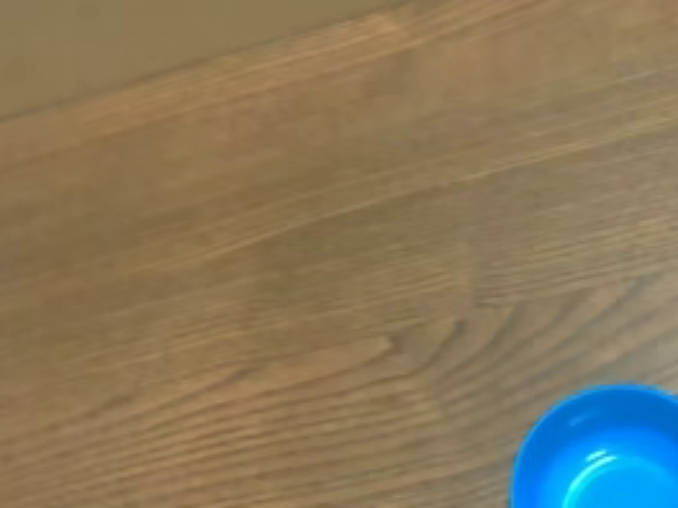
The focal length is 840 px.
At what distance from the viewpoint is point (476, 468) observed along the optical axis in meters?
0.379

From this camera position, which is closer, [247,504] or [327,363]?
[247,504]

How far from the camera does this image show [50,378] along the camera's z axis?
0.500m

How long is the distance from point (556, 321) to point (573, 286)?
0.073ft

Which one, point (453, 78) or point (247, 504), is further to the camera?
point (453, 78)

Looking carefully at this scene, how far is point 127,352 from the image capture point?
491mm

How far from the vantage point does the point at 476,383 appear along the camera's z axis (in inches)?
15.86

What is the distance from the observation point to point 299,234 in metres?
0.495

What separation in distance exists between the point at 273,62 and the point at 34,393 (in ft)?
0.858

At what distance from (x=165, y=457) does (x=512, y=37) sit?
0.324 meters

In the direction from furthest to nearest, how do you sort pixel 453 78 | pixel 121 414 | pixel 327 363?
pixel 453 78
pixel 121 414
pixel 327 363

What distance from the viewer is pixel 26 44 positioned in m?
0.604

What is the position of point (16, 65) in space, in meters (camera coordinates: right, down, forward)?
(-0.221, -0.131, 0.618)

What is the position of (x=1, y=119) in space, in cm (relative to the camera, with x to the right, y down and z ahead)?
(-24.6, -9.9, 65.7)

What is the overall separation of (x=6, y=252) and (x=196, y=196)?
13.4cm

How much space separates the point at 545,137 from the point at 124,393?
0.275 meters

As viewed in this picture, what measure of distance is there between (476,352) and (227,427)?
0.441ft

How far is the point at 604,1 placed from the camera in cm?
51.3

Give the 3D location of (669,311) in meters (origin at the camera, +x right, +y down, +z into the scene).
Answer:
(0.160, 0.028, 0.387)

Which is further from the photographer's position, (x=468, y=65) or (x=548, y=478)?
(x=468, y=65)

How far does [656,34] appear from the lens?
485mm

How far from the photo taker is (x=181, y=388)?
46.4 cm

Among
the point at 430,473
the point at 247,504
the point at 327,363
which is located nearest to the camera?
the point at 430,473
